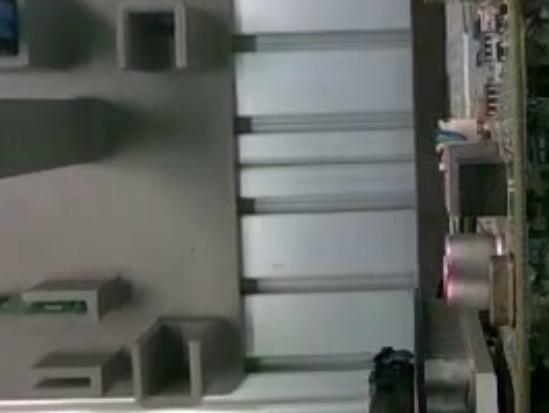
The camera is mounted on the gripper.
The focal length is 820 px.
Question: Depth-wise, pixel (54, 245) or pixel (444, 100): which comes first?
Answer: pixel (444, 100)

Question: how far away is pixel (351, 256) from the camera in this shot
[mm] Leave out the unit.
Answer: 408

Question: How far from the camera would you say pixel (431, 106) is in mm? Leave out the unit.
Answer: 374

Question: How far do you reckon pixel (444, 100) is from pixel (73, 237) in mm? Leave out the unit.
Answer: 194

